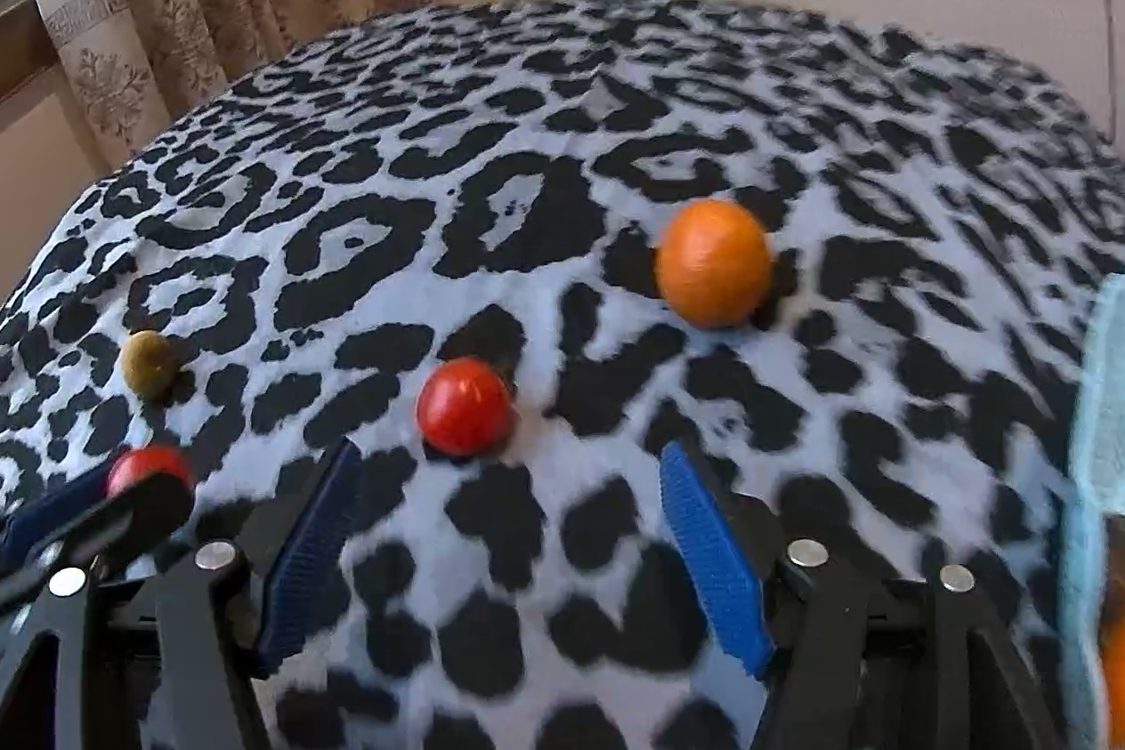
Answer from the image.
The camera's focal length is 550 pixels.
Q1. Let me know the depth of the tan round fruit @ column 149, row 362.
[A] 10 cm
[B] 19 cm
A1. B

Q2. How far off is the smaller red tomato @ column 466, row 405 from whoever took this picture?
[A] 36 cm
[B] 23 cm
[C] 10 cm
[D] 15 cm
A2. D

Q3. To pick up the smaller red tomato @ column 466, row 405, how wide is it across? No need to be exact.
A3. 3 cm

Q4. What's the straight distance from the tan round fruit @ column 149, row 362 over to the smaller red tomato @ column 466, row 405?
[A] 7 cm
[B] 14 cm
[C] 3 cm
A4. B

